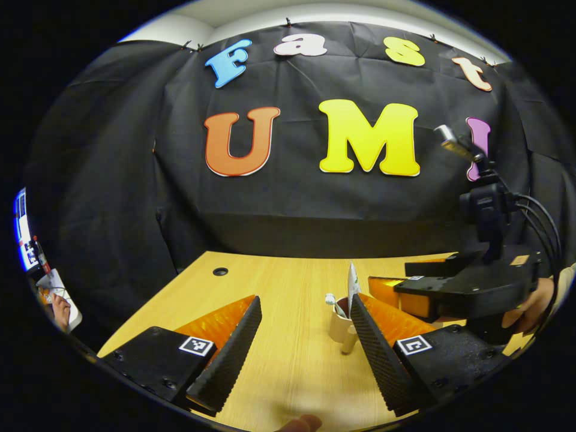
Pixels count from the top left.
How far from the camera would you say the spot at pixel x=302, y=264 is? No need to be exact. I'd estimate 631 mm.
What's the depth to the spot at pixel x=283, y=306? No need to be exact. 414 mm.
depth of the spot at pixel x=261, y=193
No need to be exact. The depth is 634 mm.
